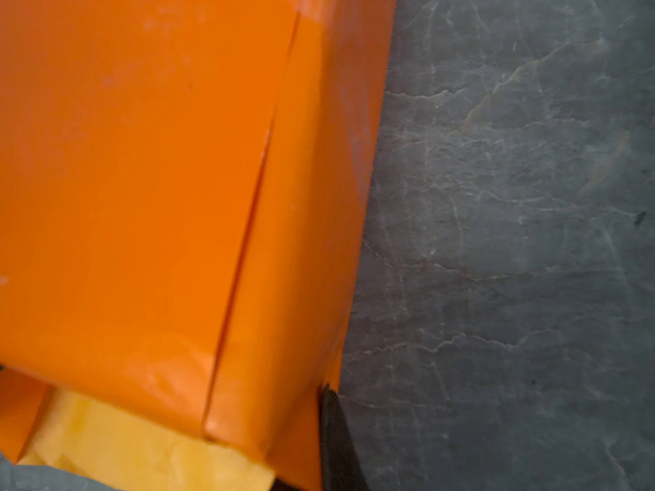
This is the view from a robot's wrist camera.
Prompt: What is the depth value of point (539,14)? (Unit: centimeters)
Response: 12.8 cm

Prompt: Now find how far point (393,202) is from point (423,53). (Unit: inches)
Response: 2.7 in

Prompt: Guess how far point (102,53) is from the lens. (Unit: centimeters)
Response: 6.1 cm

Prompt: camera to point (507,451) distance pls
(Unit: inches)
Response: 4.1 in

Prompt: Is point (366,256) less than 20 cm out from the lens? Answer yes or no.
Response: yes

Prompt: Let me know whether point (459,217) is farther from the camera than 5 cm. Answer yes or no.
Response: yes

